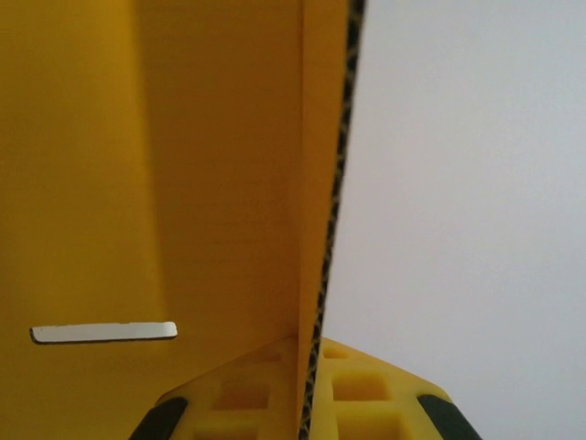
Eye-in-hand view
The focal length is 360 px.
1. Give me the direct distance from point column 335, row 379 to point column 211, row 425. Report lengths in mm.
About 26 millimeters.
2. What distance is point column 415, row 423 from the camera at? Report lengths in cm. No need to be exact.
About 6 centimeters.
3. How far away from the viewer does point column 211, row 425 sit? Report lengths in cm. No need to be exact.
About 6 centimeters.
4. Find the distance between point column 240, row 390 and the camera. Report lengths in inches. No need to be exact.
About 3 inches.
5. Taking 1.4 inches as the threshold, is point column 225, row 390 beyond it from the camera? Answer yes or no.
Yes.
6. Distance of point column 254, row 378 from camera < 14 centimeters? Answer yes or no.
Yes.
